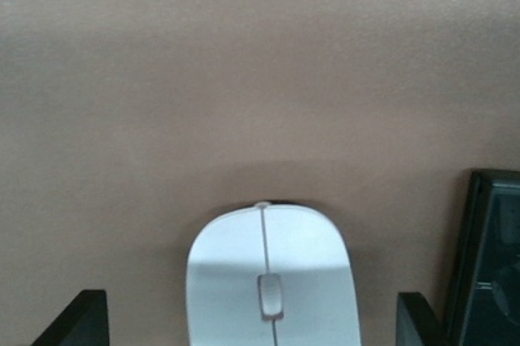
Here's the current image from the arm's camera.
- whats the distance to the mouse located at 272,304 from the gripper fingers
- 0.011 m
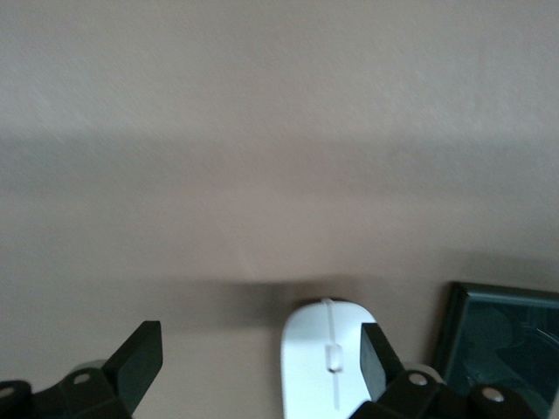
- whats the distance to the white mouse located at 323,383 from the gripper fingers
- 0.049 m
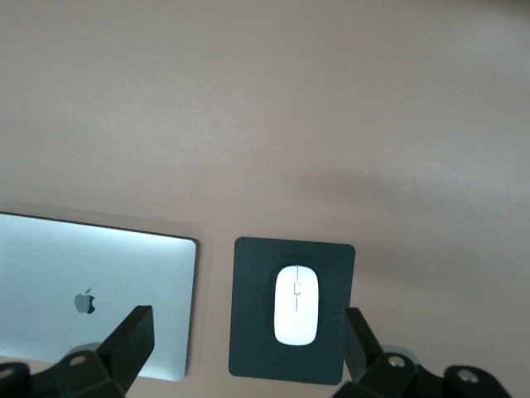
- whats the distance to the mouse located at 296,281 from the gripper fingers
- 0.271 m
